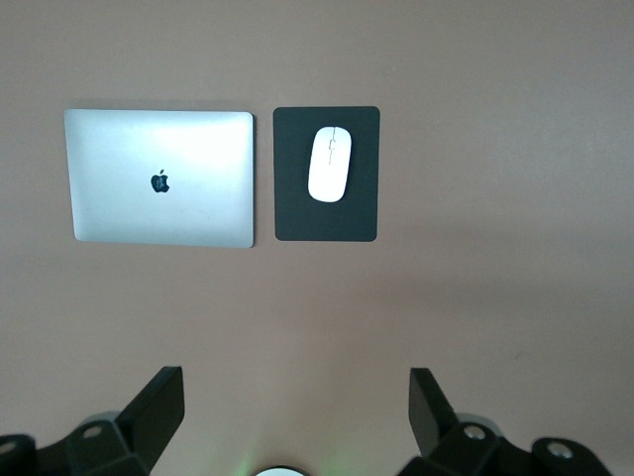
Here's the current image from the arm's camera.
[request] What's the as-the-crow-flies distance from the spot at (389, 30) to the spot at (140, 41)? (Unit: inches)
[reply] 14.9
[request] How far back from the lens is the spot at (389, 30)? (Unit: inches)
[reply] 22.1
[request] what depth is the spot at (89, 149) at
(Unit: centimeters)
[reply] 61.4
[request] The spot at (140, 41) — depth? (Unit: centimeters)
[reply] 58.2
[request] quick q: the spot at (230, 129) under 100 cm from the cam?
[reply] yes
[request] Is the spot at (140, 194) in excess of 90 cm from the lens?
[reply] no
